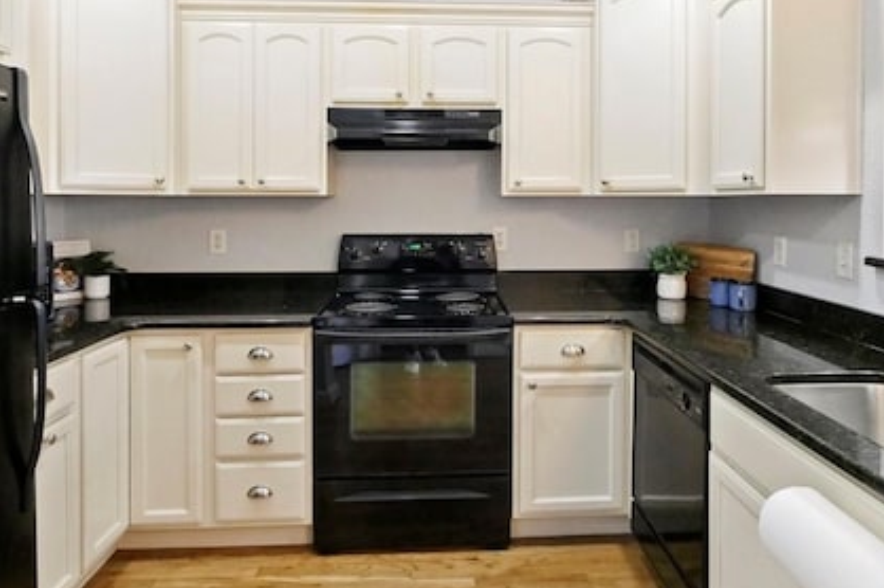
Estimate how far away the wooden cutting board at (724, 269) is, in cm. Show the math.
Endpoints: (688, 272), (757, 272)
Actual size ≈ 29.8 cm
Size in the image = 757 - 688 = 69 px
Focal length ≈ 620 px
Distance = focal length · actual size / size in the image = 620 · 29.8 / 69 = 267.8 cm
